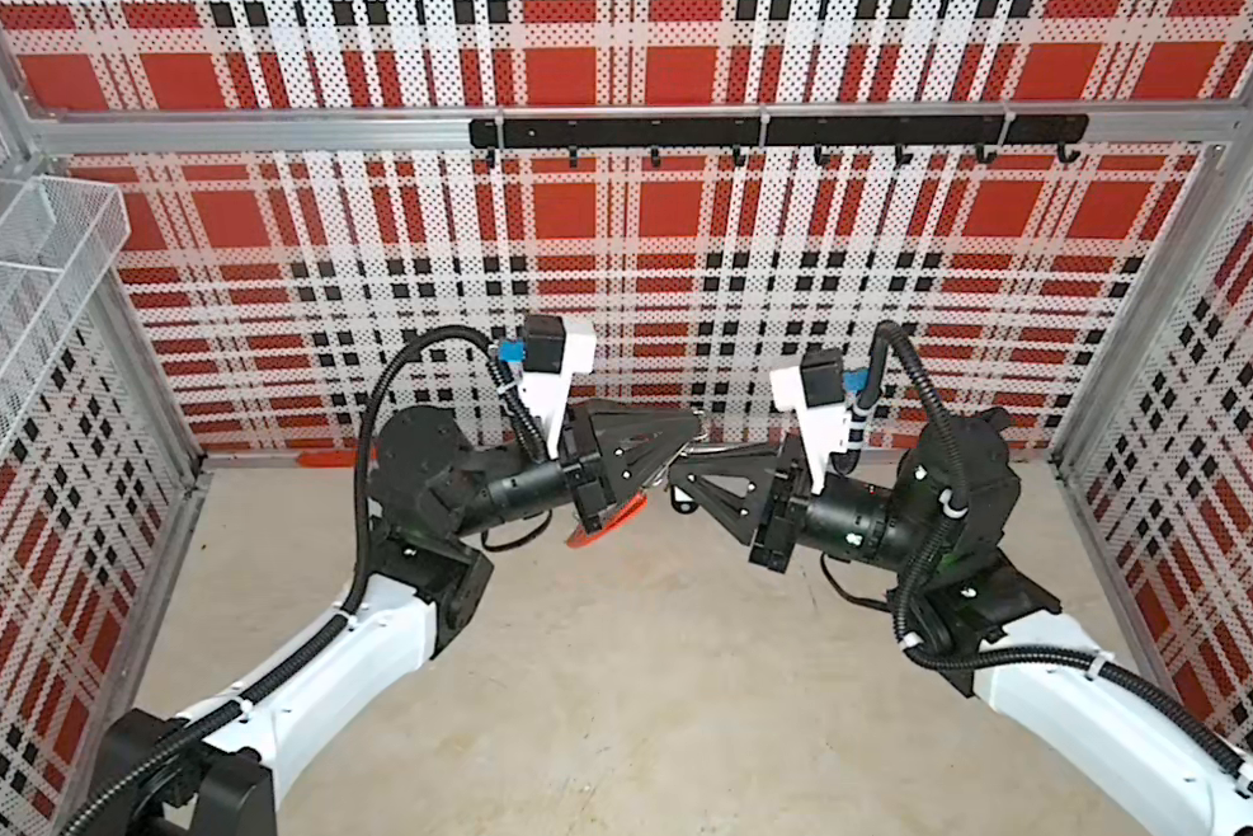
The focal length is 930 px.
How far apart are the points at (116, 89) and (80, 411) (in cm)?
34.6
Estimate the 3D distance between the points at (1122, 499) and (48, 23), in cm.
128.1
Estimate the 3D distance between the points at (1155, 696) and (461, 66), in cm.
79.6
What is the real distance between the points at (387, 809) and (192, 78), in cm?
73.8
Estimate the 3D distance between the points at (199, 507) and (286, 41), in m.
0.59
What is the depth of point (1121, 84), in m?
0.91
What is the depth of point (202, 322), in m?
1.13
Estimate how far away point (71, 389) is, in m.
1.03
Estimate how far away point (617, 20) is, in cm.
86.1
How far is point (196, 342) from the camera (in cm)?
115.2
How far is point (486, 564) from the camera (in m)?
0.67
